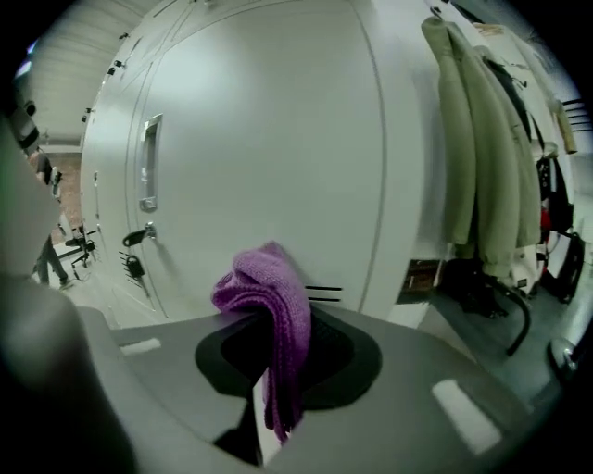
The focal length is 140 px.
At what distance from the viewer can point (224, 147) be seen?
0.089 m

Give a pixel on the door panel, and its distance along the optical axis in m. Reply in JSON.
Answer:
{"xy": [270, 121], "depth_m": 0.081}

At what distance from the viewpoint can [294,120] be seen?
7.9 centimetres

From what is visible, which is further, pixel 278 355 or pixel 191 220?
pixel 191 220

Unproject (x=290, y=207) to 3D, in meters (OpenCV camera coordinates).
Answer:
(-0.004, -0.019, 0.096)

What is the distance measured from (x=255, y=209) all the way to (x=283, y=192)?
0.96 inches

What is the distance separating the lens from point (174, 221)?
0.110 metres

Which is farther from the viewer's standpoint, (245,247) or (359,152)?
(245,247)

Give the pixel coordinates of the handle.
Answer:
(149, 162)

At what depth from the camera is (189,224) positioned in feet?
0.355

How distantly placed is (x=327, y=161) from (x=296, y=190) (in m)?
0.028

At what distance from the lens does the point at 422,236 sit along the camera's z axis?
0.461 m

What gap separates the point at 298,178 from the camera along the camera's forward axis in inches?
3.48

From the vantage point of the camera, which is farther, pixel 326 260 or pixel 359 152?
pixel 326 260

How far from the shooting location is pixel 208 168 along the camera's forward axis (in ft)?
0.309

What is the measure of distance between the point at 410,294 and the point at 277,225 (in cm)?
68.6

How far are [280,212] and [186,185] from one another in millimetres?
88

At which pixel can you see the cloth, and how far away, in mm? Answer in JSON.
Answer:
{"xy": [267, 292], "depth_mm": 89}

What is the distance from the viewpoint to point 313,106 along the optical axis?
7.4 centimetres

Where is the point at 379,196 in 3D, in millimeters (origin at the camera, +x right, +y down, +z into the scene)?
(56, -26, 84)
